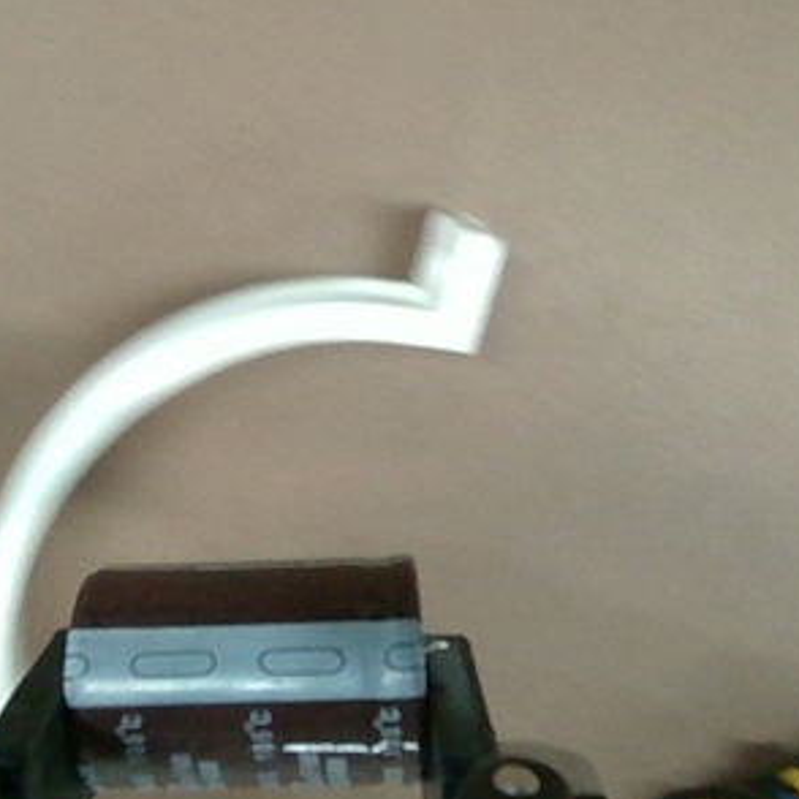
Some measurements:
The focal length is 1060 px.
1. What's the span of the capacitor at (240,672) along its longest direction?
48 millimeters
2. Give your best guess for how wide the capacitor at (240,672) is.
29 millimeters
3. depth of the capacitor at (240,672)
136 millimeters
